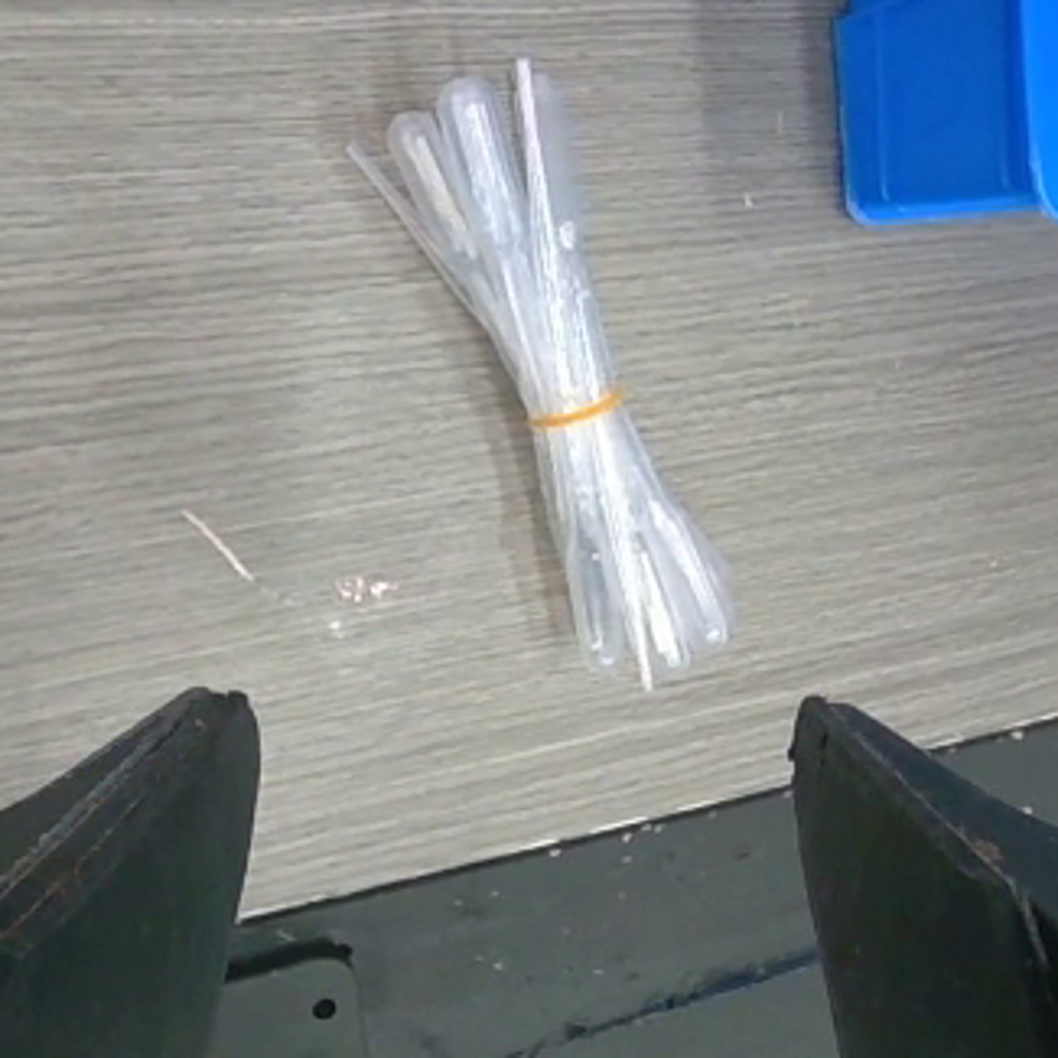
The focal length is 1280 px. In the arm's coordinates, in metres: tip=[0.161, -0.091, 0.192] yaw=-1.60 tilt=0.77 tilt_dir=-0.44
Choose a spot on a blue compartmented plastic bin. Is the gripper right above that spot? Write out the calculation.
Blue compartmented plastic bin: pixel (984, 96)
Where the gripper would land: (261, 501)
Offset right in the picture: about 0.159 m
Offset up in the picture: about 0.097 m
Picture right, in the arm's axes = (cos(yaw), sin(yaw)) = (cos(-1.60), sin(-1.60)) = (-0.029, -1.000)
Picture up, in the arm's axes = (-sin(yaw), cos(yaw)) = (1.000, -0.029)
Move = offset right * picture right + offset up * picture up = 0.159 * (-0.029, -1.000) + 0.097 * (1.000, -0.029) = (0.092, -0.162) m
New position = tip + move = (0.161, -0.091) + (0.092, -0.162) = (0.253, -0.253) m
Distance to move = sqrt(0.092^2 + (-0.162)^2) = 0.186 m
Lined up (within 0.02 m)? 0.186 >= 0.02, so no
